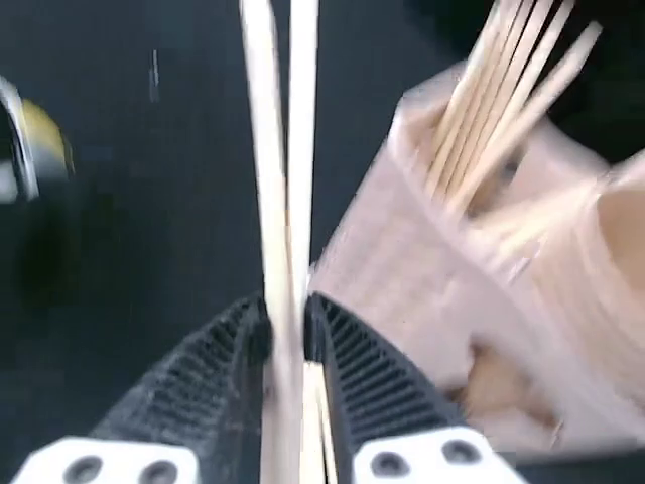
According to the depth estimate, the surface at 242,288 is 11.7 inches from the camera.
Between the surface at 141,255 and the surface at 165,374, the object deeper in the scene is the surface at 141,255.
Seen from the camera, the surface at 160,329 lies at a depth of 10.9 inches.
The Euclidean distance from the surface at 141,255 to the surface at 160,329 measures 2.0 inches.
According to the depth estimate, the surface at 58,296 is 10.7 inches from the camera.
